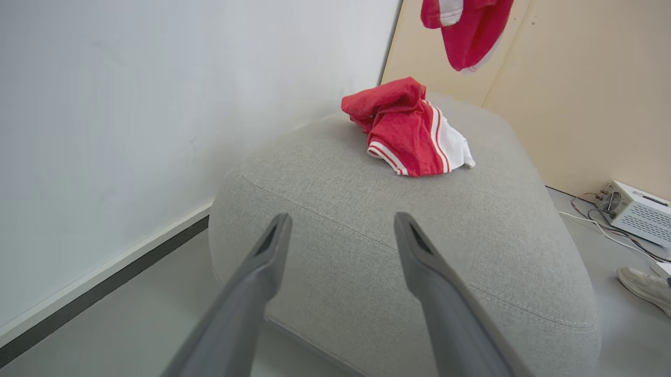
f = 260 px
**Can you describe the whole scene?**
A rounded grey padded seat stands on a grey floor beside a white wall, with a crumpled red and white cloth on top and part of another red and white cloth at the top of the view. Two dark gripper fingers reach in from the bottom. On the right there are beige panels, a pale box with cables, and part of a light-coloured shoe.

**The beige panel at (587,95) and the white wall at (131,105): which one is nearer to the camera?**
the white wall

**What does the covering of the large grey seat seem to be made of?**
It seems to be made of a woven grey fabric.

**How far off is the point at (597,100) from whoever took this picture (millimeters)? No need to be exact.**
roughly 1153 mm

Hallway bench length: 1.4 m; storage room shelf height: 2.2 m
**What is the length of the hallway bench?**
The hallway bench is 1.4 m long.

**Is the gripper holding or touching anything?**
No, the gripper's two fingers are open with nothing between them.

